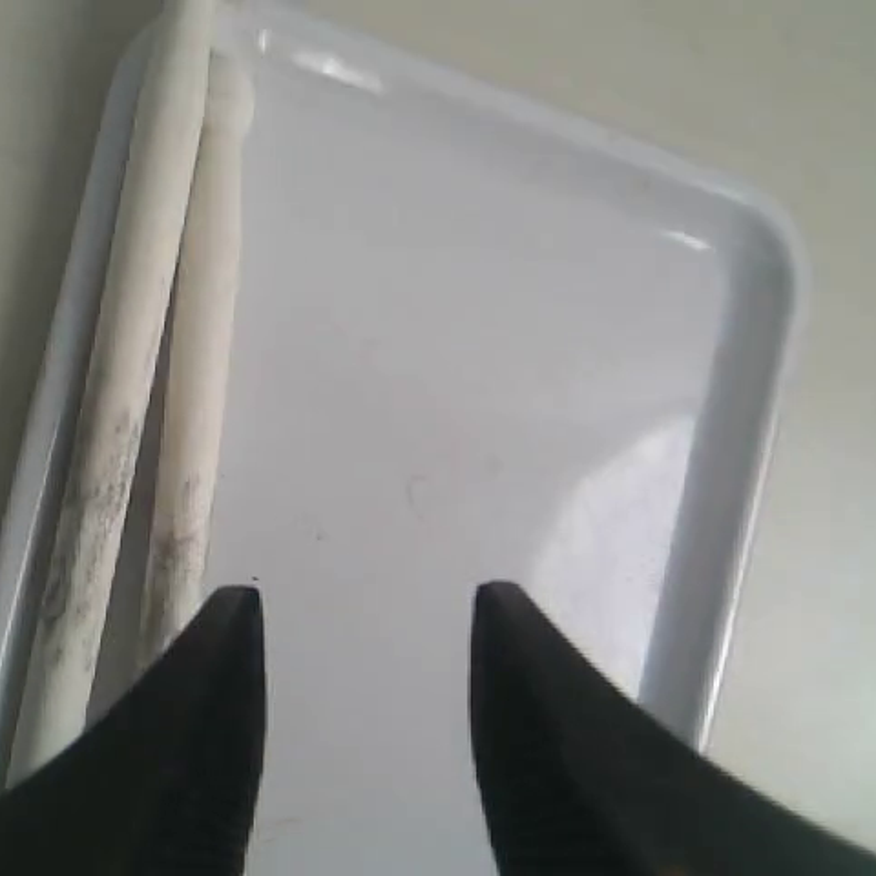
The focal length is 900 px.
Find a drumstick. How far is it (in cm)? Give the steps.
Location: (210, 245)
Edges: (170, 360), (226, 367)
Apparent size = √((226 - 170)² + (367 - 360)²) = 56 px
True size ≈ 1.3 cm
Distance from the camera = focal length · true size / apparent size = 900 · 1.3 / 56 = 20.9 cm
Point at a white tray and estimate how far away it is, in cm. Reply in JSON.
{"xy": [515, 318], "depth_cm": 22.9}
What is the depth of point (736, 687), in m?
0.256
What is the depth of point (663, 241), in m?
0.238
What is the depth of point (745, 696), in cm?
25.7
